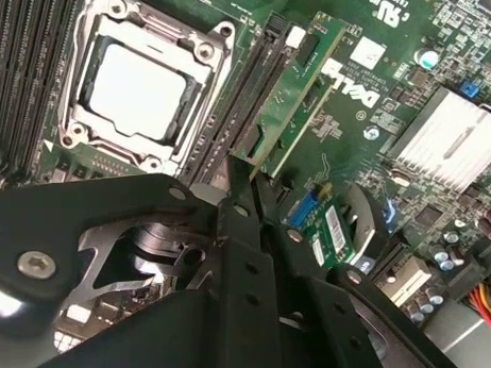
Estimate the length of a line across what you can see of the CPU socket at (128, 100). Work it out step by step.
Physical span ≈ 8.2 cm
Endpoints: (105, 152), (167, 15)
Span in the image = √((167 − 105)² + (152 − 15)²) = 150 px
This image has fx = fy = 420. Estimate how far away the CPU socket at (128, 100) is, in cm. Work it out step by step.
Depth = focal length × physical span / span in the image = 420 × 8.2 / 150 = 23.0 cm
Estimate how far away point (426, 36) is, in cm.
19.8
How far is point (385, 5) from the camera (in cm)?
19.3
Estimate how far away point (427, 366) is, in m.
0.098
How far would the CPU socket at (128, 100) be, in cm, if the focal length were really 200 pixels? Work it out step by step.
Depth = focal length × physical span / span in the image = 200 × 8.2 / 150 = 10.9 cm
